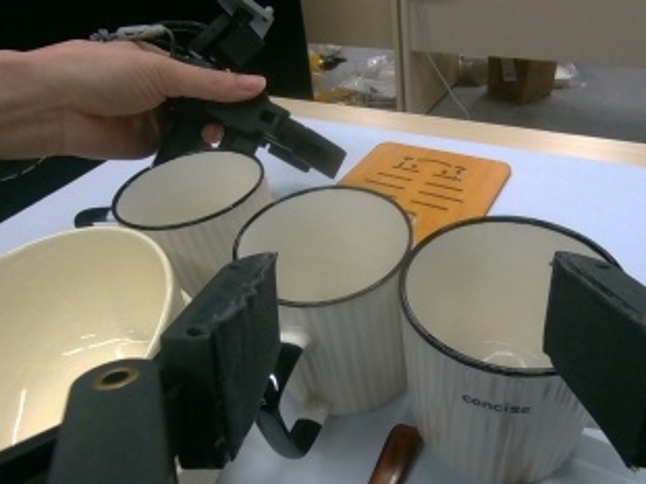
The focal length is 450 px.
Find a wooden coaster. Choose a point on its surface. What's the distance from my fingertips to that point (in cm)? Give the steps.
Where the fingertips would meet: pixel (407, 276), depth ≈ 11.2 cm
Wooden coaster: pixel (443, 183), depth ≈ 40.2 cm
Forward = object depth − fingertip depth = 40.2 − 11.2 = 29.0 cm
Right of the fingertips ≈ 5.5 cm
Down from the fingertips ≈ -6.5 cm
Total distance = √(forward² + right² + down²) = √(29.0² + 5.5² + (-6.5)²) = 30.2 cm
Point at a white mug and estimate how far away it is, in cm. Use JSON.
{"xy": [501, 418], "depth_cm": 16.7}
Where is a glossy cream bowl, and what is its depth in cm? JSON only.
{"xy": [67, 306], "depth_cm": 21.7}
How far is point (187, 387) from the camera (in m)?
0.067
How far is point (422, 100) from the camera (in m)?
1.945
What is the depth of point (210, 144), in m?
0.327
